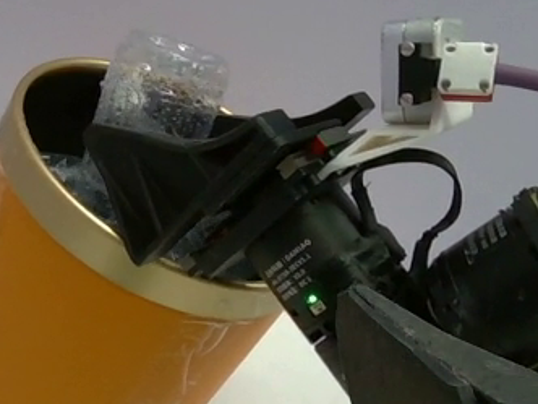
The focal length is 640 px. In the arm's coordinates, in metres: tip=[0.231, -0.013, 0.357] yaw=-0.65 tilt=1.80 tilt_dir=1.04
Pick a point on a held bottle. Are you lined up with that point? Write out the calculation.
Held bottle: pixel (169, 91)
Where the gripper would land if lowered straight down: below the image
Offset right in the image ~ 0.012 m
Offset up in the image ~ 0.182 m
Image right, in the arm's axes = (cos(yaw), sin(yaw)) = (cos(-0.65), sin(-0.65)) = (0.796, -0.605)
Image up, in the arm's axes = (-sin(yaw), cos(yaw)) = (0.605, 0.796)
Move = offset right * image right + offset up * image up = 0.012 * (0.796, -0.605) + 0.182 * (0.605, 0.796) = (0.120, 0.138) m
New position = tip + move = (0.231, -0.013) + (0.120, 0.138) = (0.351, 0.125) m
Length of the move = sqrt(0.120**2 + 0.138**2) = 0.183 m
Lined up (within 0.02 m)? 0.183 >= 0.02, so no
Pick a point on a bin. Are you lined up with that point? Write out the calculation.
Bin: pixel (76, 367)
Where the gripper would land if lowered straight down: below the image
Offset right in the image ~ 0.030 m
Offset up in the image ~ 0.140 m
Image right, in the arm's axes = (cos(yaw), sin(yaw)) = (cos(-0.65), sin(-0.65)) = (0.796, -0.605)
Image up, in the arm's axes = (-sin(yaw), cos(yaw)) = (0.605, 0.796)
Move = offset right * image right + offset up * image up = 0.030 * (0.796, -0.605) + 0.140 * (0.605, 0.796) = (0.109, 0.093) m
New position = tip + move = (0.231, -0.013) + (0.109, 0.093) = (0.340, 0.080) m
Length of the move = sqrt(0.109**2 + 0.093**2) = 0.143 m
Lined up (within 0.02 m)? 0.143 >= 0.02, so no
